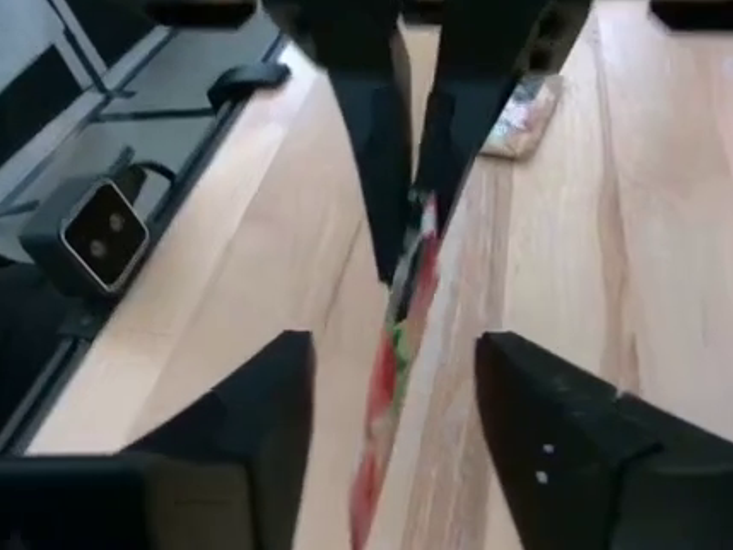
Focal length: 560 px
How far do the fingertips need to slide left or right to match up with the red packet at (416, 272) in centimeters?
Answer: 0.6 right
Compute the depth of the red packet at (416, 272) in camera coordinates. Answer in centimeters. Just the number.
Answer: 12.8
In the camera on the hand, the red packet at (416, 272) is how much up or down from the gripper center line in centimeters?
Answer: 0.6 up
